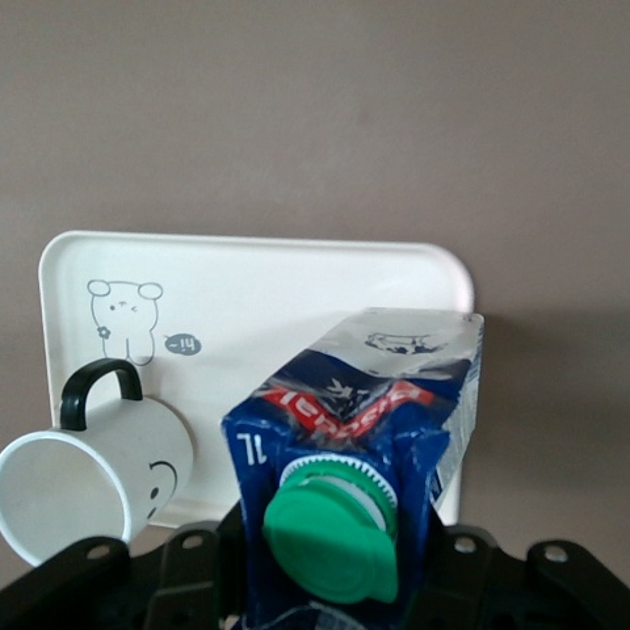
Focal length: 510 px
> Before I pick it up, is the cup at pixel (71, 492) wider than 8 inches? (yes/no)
no
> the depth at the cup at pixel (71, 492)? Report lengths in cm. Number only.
34.6
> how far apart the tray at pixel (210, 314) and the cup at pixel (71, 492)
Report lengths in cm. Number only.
15.4
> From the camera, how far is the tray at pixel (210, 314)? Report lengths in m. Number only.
0.360
